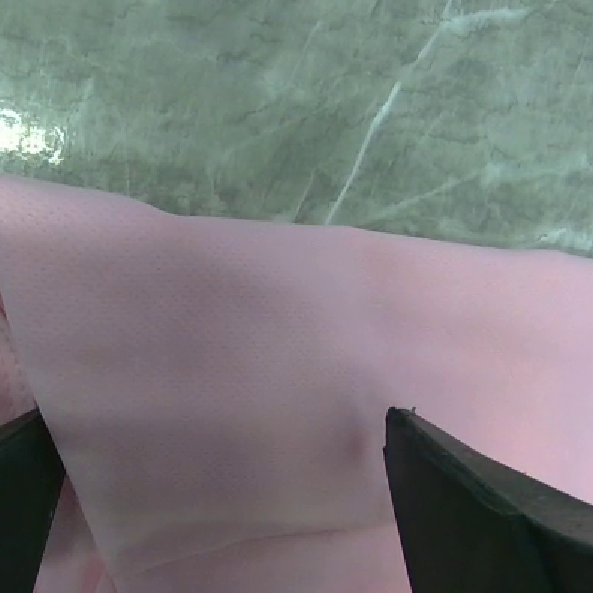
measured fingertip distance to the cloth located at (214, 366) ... 0.5 in
